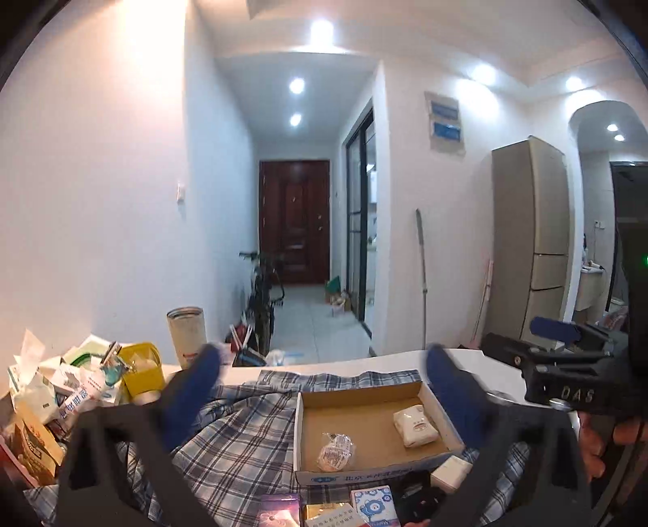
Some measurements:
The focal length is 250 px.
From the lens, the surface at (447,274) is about 1662 millimeters away.
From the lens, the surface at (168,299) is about 1061 millimeters away.
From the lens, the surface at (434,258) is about 1631 millimeters away.
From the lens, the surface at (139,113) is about 632 millimeters away.
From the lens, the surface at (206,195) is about 1591 millimeters away.
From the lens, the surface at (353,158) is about 2840 millimeters away.
